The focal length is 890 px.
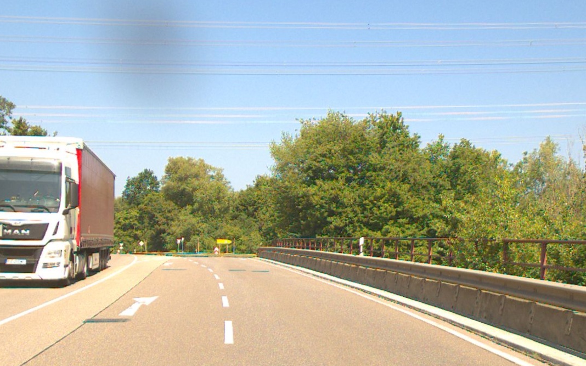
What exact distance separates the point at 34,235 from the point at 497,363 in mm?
16680

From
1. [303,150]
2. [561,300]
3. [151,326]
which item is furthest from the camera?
[303,150]

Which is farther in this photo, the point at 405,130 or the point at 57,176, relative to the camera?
the point at 405,130

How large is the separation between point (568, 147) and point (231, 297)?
5005 centimetres

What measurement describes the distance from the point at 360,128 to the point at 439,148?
257 inches

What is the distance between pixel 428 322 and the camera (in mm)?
14622

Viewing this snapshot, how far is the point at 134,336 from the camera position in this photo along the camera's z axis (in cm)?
1258

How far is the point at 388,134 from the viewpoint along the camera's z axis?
66253mm

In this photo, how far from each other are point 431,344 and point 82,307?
8303 mm

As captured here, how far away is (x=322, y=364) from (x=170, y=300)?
9.54m

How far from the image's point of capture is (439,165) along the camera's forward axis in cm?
6519

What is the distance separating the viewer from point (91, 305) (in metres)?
17.8

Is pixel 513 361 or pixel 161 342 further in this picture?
pixel 161 342

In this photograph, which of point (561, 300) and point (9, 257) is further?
point (9, 257)

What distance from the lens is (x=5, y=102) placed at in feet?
204

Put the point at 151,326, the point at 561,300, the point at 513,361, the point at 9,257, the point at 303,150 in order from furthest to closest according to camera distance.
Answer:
1. the point at 303,150
2. the point at 9,257
3. the point at 151,326
4. the point at 561,300
5. the point at 513,361

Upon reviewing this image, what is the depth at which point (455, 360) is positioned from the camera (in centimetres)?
1025

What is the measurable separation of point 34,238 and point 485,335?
1484 centimetres

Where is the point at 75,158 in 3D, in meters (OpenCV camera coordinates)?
(-6.40, -0.68, 26.39)

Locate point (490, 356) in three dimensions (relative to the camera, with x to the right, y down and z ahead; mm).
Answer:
(2397, 2005, 10650)

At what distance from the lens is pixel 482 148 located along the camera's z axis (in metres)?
71.9

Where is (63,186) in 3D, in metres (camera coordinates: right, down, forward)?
(-6.62, 0.10, 25.75)

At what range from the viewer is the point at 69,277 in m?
25.0
